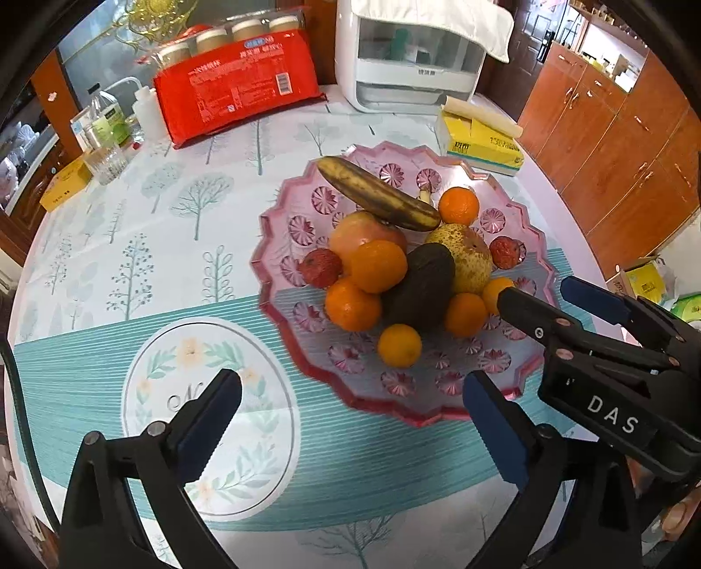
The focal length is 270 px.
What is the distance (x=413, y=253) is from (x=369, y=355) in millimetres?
86

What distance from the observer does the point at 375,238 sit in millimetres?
210

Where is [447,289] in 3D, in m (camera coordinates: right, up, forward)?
(0.077, 0.005, 0.199)

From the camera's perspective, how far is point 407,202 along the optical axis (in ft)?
0.684

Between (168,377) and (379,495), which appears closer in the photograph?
(379,495)

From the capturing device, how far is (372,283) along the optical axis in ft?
0.601

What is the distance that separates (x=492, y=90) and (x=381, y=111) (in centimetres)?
291.5

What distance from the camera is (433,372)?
0.198 meters

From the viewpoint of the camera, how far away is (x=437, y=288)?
0.635 ft

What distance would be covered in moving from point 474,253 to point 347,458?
20.5 cm

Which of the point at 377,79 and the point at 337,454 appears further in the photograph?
the point at 377,79

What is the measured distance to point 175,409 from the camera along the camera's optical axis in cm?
20.3

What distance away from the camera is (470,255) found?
0.209 metres

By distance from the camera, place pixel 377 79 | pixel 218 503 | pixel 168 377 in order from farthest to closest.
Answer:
1. pixel 377 79
2. pixel 168 377
3. pixel 218 503

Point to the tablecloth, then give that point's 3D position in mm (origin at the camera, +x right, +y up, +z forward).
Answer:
[132, 245], at (-295, 70, 274)

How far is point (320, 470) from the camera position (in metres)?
0.193

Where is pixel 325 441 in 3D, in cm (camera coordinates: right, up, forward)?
(-2.0, -12.3, 20.4)

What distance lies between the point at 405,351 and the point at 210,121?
1.489ft
